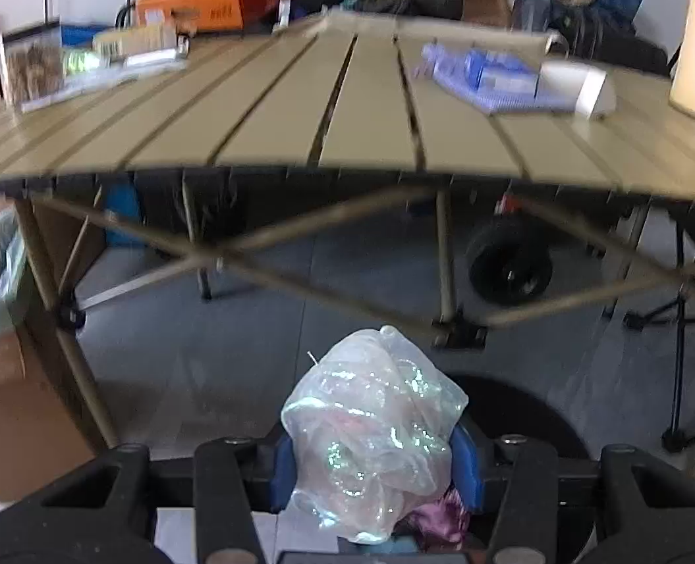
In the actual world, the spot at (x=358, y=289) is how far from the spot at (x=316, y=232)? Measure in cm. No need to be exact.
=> 24 cm.
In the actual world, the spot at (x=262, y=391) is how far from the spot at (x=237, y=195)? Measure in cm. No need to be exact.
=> 37 cm.
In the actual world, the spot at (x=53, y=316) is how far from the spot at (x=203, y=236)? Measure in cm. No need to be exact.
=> 48 cm.
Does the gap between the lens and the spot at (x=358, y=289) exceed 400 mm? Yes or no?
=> Yes.
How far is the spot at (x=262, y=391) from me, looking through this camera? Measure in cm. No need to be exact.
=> 77 cm.
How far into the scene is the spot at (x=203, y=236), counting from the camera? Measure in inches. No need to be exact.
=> 36 in.
